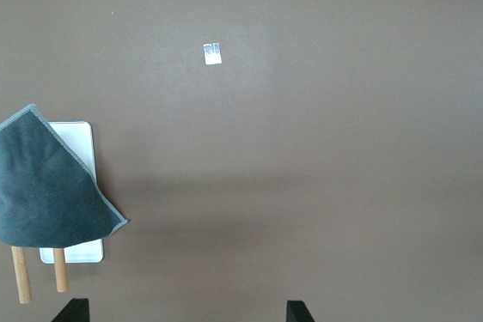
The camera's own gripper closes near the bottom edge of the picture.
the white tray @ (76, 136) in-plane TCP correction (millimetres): 208 left and 101 up
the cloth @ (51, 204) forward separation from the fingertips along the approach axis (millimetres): 283
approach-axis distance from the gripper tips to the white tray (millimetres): 386
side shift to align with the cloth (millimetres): 203 left
